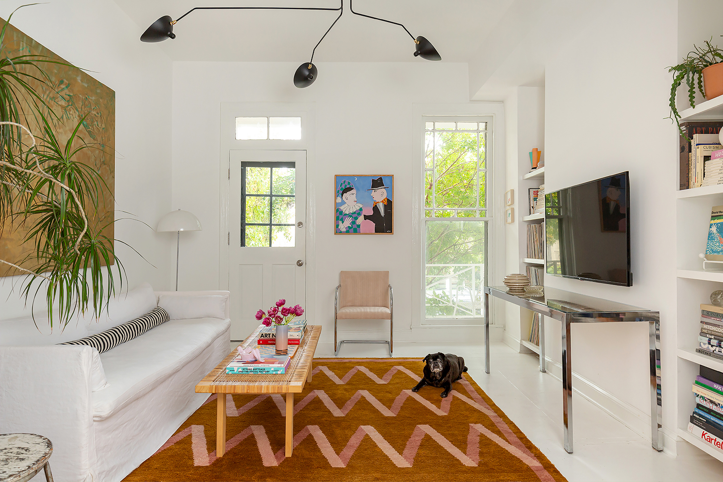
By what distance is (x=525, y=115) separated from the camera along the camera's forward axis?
13.0ft

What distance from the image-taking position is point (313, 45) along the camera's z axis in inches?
160

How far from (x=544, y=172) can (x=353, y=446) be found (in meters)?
2.57

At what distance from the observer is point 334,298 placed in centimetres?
427

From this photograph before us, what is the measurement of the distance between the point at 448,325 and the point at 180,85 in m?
3.89

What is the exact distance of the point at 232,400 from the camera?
268cm

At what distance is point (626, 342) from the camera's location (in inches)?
94.2

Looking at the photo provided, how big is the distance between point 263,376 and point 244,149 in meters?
3.02

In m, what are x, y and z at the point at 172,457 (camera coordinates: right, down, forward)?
(-0.92, 1.05, 1.98)

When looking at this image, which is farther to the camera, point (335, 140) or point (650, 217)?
point (335, 140)

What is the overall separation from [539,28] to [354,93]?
1936 mm

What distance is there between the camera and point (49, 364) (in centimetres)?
167

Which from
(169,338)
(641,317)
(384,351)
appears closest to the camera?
(641,317)

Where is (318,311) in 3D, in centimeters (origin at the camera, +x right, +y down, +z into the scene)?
(-47, 76, 438)

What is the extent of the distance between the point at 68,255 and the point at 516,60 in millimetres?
3491

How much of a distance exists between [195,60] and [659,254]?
4499mm

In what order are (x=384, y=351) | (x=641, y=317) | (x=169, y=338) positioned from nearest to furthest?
(x=641, y=317)
(x=169, y=338)
(x=384, y=351)

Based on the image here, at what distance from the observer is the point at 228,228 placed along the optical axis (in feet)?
14.4

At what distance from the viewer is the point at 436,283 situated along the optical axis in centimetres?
449

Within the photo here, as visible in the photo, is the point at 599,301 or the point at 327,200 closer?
the point at 599,301

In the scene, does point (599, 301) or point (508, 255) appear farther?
point (508, 255)

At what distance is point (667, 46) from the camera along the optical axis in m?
2.06

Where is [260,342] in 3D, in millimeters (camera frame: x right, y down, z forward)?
(-641, 646, 2580)
